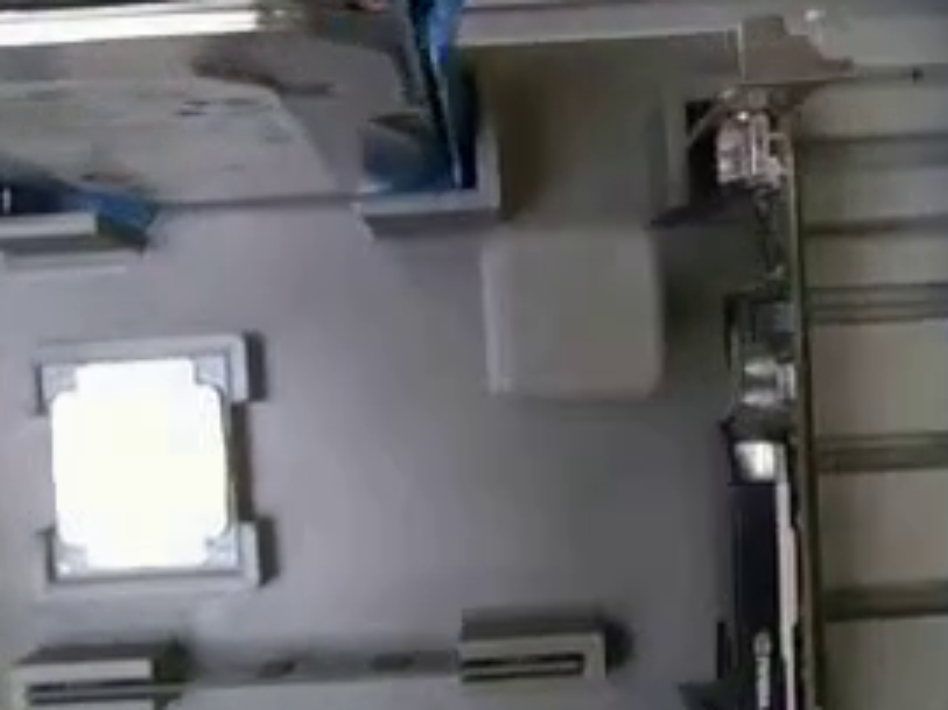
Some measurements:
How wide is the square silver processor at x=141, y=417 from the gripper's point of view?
approx. 4.7 cm

